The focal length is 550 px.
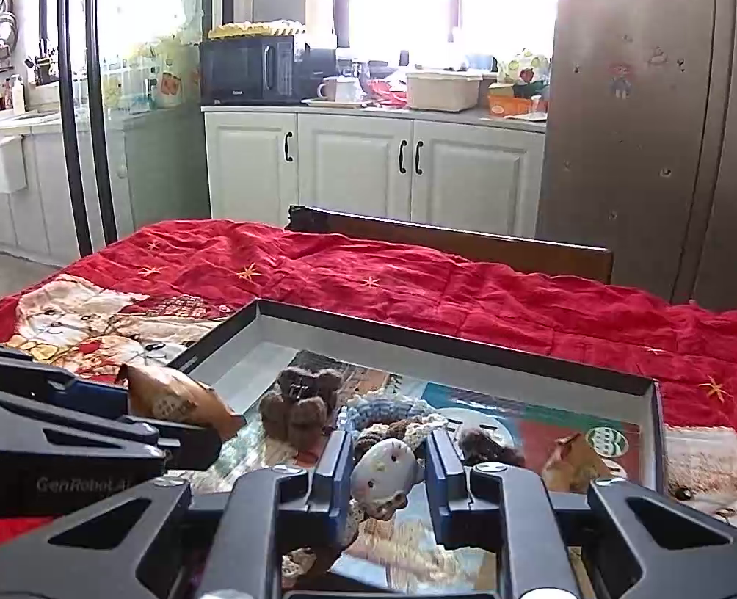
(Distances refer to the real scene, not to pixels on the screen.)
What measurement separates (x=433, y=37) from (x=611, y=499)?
2264mm

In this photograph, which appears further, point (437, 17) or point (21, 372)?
point (437, 17)

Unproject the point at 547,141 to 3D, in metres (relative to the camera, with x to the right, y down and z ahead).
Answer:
(0.444, -0.397, 1.274)

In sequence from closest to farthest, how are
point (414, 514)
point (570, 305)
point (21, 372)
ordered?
point (21, 372) < point (414, 514) < point (570, 305)

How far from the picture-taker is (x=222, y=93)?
6.674 ft

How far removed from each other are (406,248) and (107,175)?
1.59 meters

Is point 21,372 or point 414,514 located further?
point 414,514

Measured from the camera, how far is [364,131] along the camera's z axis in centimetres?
183.4

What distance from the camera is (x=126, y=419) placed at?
0.18 m

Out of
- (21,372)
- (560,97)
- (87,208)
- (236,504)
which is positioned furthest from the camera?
(87,208)

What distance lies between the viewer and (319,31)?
212.1cm

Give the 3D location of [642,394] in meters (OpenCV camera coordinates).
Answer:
(0.192, 0.066, 0.345)

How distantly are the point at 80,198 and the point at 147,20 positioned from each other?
780mm

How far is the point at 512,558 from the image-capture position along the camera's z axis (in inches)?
2.55

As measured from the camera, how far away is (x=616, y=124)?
1178 millimetres

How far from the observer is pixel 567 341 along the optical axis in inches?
18.25

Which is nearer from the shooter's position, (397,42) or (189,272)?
(189,272)

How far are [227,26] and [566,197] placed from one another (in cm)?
149.7

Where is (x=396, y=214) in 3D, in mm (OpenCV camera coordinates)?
(98, -299, 1908)

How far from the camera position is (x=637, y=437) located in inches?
13.02

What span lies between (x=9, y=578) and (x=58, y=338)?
0.48m

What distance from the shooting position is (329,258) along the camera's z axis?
619 millimetres

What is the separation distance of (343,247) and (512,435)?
1.181ft
